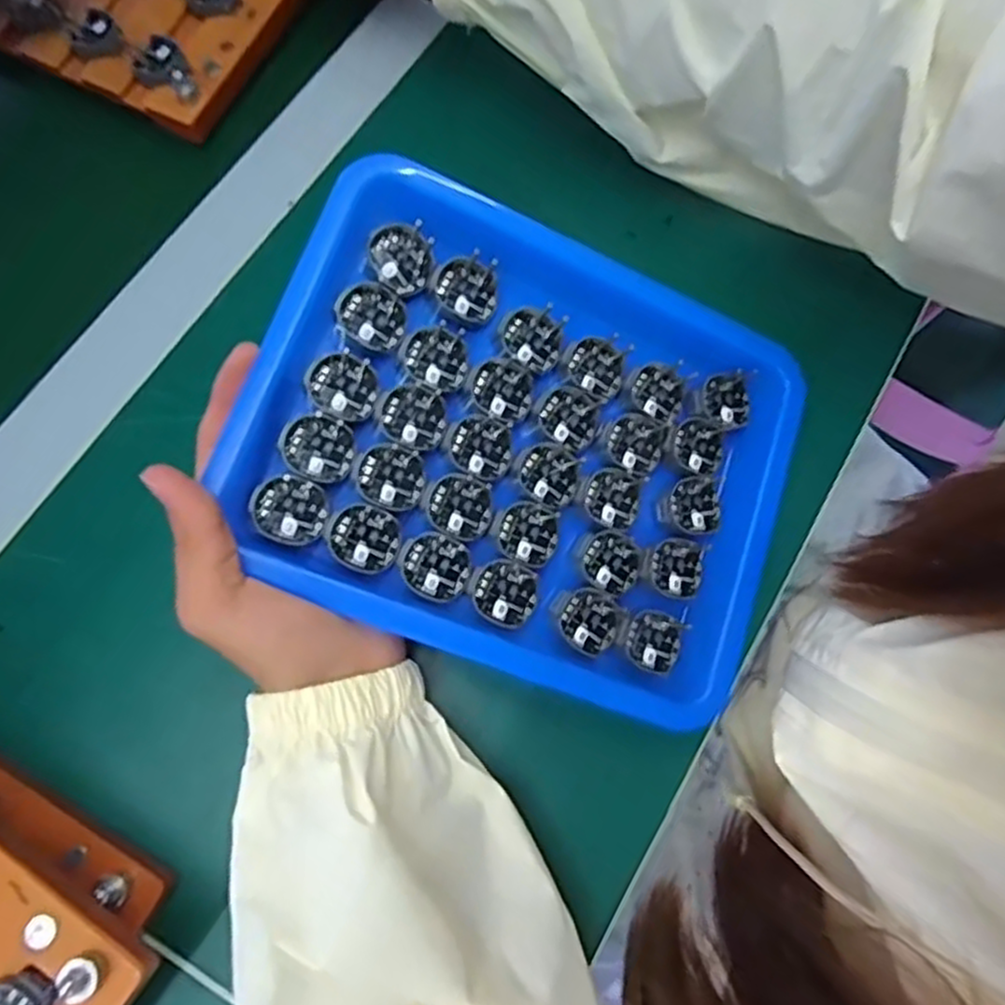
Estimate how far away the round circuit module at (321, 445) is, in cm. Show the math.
Endpoints: (278, 447), (355, 447)
Real span ≈ 3.0 cm
Apparent span = 355 - 278 = 77 px
Focal length ≈ 740 px
Distance = focal length × real span / apparent span = 740 × 3.0 / 77 = 28.8 cm
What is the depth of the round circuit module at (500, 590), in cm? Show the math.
Endpoints: (504, 559), (504, 629)
Real span ≈ 2.8 cm
Apparent span = 629 - 559 = 70 px
Distance = focal length × real span / apparent span = 740 × 2.8 / 70 = 29.6 cm
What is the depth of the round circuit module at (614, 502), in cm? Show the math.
Endpoints: (612, 467), (612, 529)
Real span ≈ 2.7 cm
Apparent span = 529 - 467 = 62 px
Distance = focal length × real span / apparent span = 740 × 2.7 / 62 = 32.2 cm
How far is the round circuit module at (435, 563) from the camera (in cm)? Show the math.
Endpoints: (398, 566), (471, 566)
Real span ≈ 2.9 cm
Apparent span = 471 - 398 = 73 px
Distance = focal length × real span / apparent span = 740 × 2.9 / 73 = 29.4 cm
